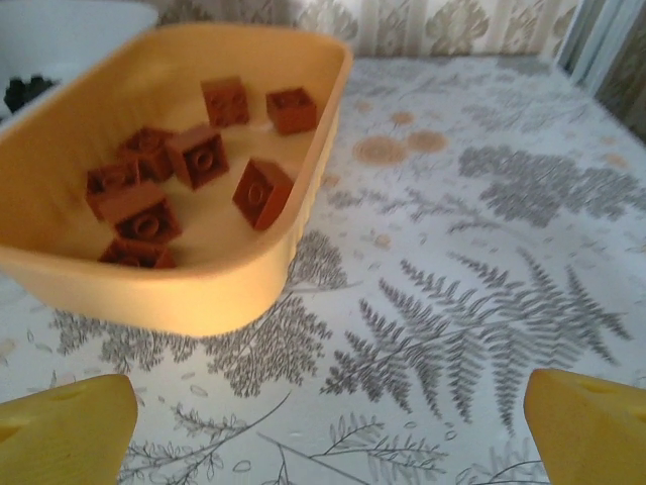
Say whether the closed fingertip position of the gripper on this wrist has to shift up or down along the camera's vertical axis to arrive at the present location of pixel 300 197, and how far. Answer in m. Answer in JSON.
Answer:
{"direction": "up", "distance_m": 0.055}

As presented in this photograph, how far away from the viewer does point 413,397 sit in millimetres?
177

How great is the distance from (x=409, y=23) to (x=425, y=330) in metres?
0.352

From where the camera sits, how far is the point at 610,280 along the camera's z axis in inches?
8.73

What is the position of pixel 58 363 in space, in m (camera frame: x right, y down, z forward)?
(-0.128, 0.058, 0.187)

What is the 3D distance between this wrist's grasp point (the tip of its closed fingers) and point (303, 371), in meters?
0.096

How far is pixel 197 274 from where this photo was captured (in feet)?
0.465

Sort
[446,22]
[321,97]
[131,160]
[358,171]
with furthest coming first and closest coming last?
[446,22], [321,97], [358,171], [131,160]

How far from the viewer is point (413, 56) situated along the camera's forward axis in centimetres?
44.0

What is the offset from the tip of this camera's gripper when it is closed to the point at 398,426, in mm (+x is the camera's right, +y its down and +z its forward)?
(30, 44, 75)

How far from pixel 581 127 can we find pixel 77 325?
0.395 metres

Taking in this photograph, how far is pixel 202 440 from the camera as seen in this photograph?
0.164m

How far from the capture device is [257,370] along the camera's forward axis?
18.5 centimetres

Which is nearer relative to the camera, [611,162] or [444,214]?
[444,214]

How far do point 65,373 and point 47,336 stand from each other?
25 millimetres

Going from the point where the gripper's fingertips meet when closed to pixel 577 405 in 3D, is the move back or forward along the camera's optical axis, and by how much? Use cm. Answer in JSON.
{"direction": "back", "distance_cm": 1.7}

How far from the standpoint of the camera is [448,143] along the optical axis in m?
0.313

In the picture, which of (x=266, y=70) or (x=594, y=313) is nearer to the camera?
(x=594, y=313)

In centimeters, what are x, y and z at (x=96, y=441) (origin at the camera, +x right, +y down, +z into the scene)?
(-4.7, 4.0, 7.9)

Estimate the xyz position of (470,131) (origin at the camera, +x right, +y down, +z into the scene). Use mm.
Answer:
(120, -91, 325)

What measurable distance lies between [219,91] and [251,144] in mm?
47

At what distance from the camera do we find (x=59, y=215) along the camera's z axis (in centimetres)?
23.0

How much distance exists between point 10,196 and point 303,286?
0.519ft

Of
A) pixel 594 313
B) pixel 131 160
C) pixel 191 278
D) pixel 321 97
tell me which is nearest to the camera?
pixel 191 278

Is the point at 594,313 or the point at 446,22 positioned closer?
the point at 594,313

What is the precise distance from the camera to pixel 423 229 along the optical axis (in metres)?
0.248
